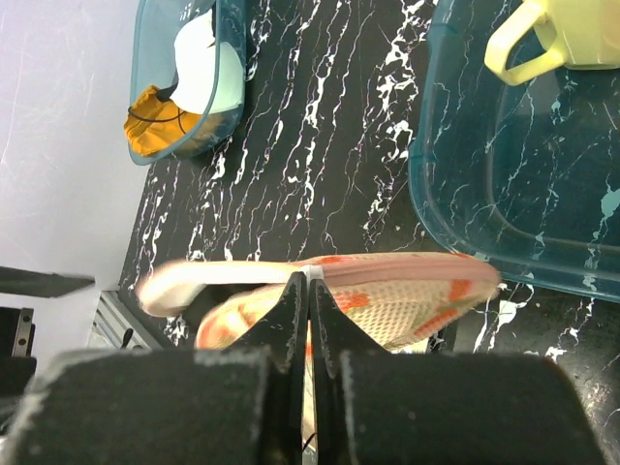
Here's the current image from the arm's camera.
nearer the camera? the spot at pixel (71, 113) or the spot at pixel (557, 90)
Format: JSON
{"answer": "spot at pixel (557, 90)"}
How far is the spot at pixel (175, 340) beyond the spot at pixel (511, 29) as seen from the camera in inches? Format: JSON
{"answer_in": 15.0}
Of the spot at pixel (404, 113) and the spot at pixel (583, 231), which has the smaller depth? Format: JSON
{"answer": "spot at pixel (583, 231)"}
Report the point-to-point distance between the spot at pixel (175, 340) and the spot at pixel (583, 231). In inches, please. Format: JSON
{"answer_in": 22.0}
Now find how far the spot at pixel (404, 113) is from the spot at pixel (114, 338). In inches, please. Format: JSON
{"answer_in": 27.1}
How far is the spot at pixel (71, 113) away from the spot at pixel (511, 29) in inches? Format: JSON
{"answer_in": 28.4}
What's the z-distance of the spot at pixel (114, 338) from the camera in inches? Format: JSON
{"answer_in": 29.3}
